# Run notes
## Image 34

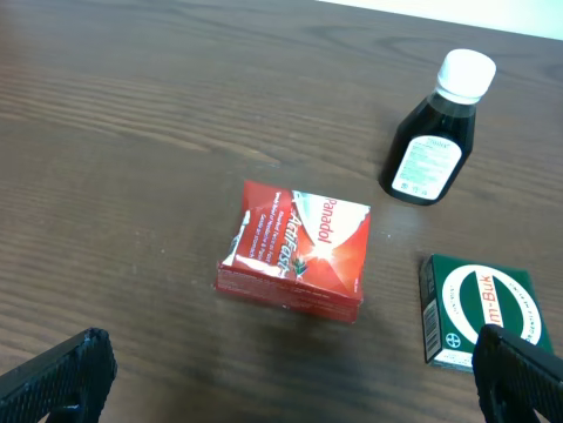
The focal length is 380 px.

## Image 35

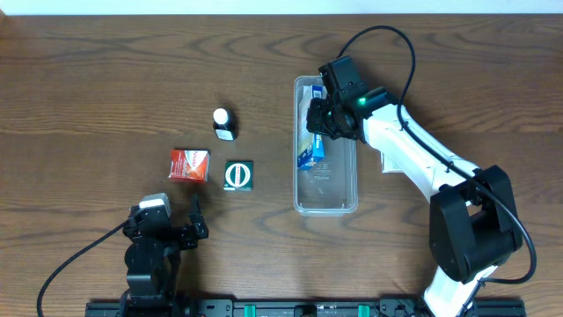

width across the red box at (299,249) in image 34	7.6 cm
